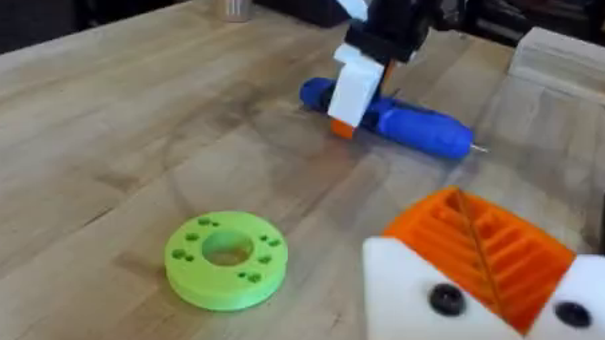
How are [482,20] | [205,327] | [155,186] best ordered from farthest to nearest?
[482,20]
[155,186]
[205,327]

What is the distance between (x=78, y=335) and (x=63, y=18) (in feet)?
9.140

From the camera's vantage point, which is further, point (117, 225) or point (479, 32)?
point (479, 32)

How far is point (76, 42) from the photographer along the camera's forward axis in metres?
0.677

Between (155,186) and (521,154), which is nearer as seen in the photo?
(155,186)

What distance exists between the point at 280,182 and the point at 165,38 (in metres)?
0.364

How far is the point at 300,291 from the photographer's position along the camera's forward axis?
364mm

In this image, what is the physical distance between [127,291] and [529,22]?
1.695 m

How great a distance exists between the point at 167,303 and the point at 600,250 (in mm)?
383

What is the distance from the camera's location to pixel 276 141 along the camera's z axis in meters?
0.531

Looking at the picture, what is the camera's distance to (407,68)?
2.419 ft

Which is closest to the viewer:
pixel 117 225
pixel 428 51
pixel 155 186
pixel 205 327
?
pixel 205 327

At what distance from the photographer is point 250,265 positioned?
0.353m

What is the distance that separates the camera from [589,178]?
539mm

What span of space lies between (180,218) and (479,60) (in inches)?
23.78

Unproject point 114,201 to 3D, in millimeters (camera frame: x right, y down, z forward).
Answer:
(-159, 27, 426)

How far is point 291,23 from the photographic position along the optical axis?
0.837 metres

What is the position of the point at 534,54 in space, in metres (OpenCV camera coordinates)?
(0.371, -0.185, 0.759)

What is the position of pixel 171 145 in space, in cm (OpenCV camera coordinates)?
(-13.1, -2.5, 50.4)

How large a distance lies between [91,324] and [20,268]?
0.250 ft

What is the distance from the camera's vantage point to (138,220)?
41.0 centimetres

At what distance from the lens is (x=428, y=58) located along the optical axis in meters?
0.784

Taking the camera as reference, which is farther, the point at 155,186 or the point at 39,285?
the point at 155,186
